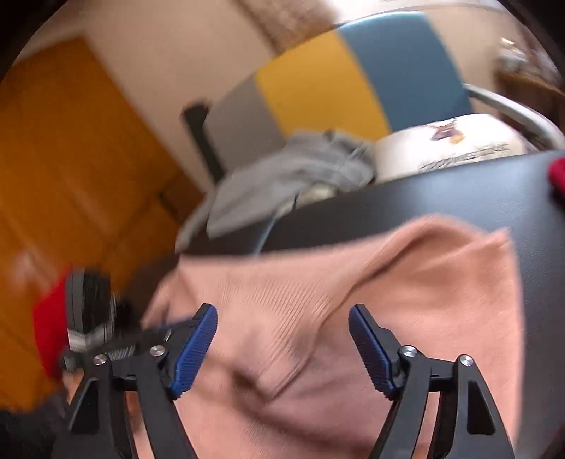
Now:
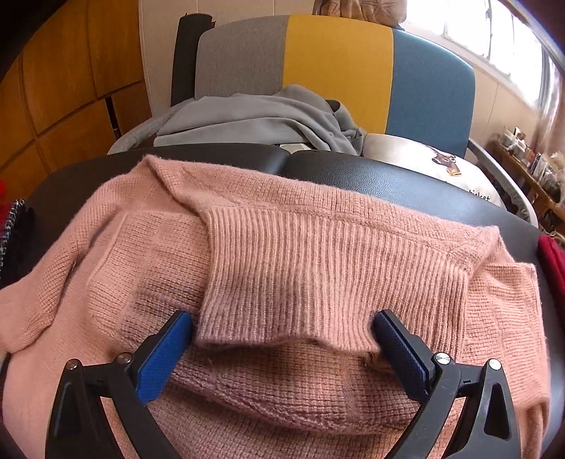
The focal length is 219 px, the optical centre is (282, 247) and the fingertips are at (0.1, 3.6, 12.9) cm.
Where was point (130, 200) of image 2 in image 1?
[174, 296]
